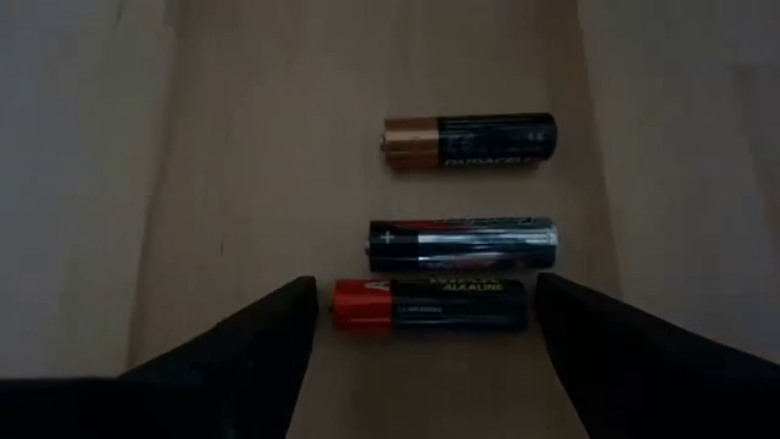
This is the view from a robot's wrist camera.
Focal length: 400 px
**how far and which way, in camera directions (left/right, up/down, forward/back), is the silver-and-red battery near <463, 244> from the copper-topped battery near <469, 142>?**
Left: 0.1 in, then down: 1.1 in, then back: 0.3 in.

**On the screen, to get to the red-ended battery near <429, 304>, which vertical direction does the copper-topped battery near <469, 142> need to take?**
Down.

